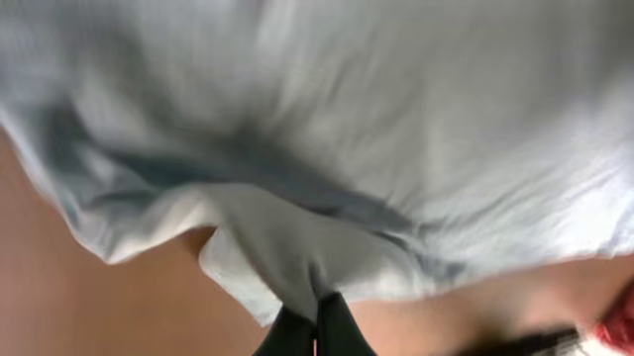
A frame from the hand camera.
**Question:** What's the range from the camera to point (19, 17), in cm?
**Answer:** 10.7 centimeters

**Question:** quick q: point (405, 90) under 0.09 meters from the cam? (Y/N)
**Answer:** N

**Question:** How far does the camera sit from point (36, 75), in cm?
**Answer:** 11.9 centimeters

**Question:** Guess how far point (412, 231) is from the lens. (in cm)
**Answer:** 25.2 centimeters

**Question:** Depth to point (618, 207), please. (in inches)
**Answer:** 14.4 inches

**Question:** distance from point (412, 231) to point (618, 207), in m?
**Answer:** 0.293 meters

